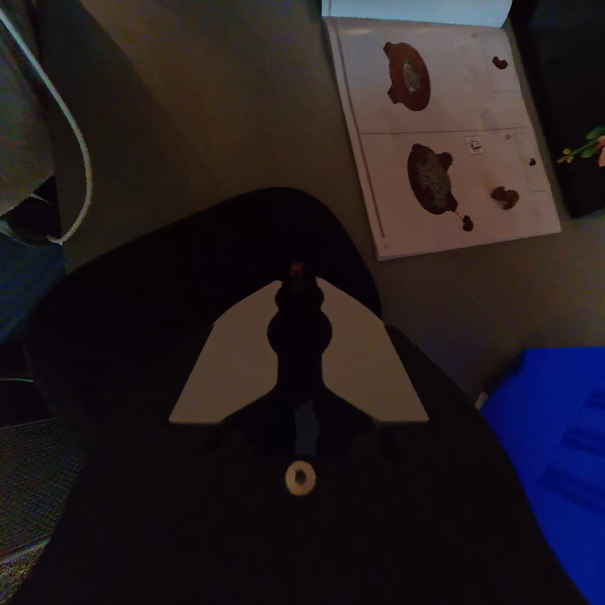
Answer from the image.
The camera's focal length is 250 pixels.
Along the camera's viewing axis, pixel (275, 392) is 0.070 m out.
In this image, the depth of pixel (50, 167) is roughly 0.164 m.
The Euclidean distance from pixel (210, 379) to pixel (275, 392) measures 0.020 m.
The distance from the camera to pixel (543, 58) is 0.220 m.
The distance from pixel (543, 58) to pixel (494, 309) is 0.228 m.
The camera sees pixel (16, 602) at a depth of 0.039 m.
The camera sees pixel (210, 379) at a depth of 0.074 m.
